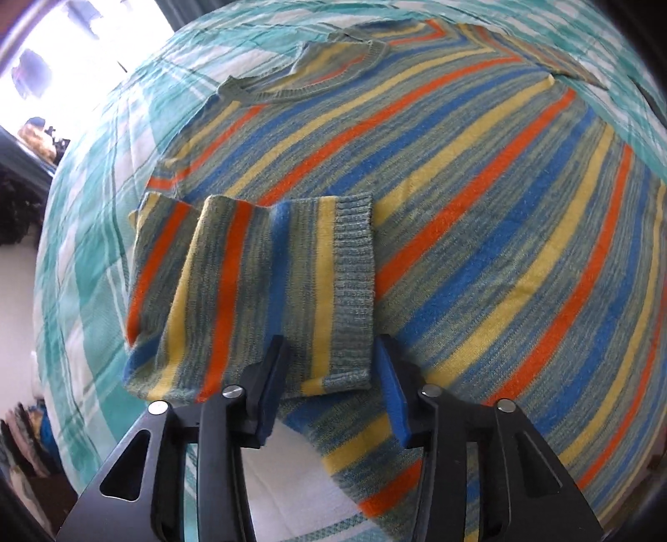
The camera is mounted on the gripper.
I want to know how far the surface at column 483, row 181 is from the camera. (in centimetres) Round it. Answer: Its depth is about 11 centimetres.
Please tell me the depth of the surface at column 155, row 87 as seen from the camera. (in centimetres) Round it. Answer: Somewhere near 31 centimetres.
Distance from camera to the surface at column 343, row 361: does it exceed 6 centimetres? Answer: Yes
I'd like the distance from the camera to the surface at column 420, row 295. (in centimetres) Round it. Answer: It's roughly 11 centimetres from the lens.
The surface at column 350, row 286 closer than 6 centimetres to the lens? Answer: No
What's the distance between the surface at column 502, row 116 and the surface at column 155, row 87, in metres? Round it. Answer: Roughly 0.56 metres.
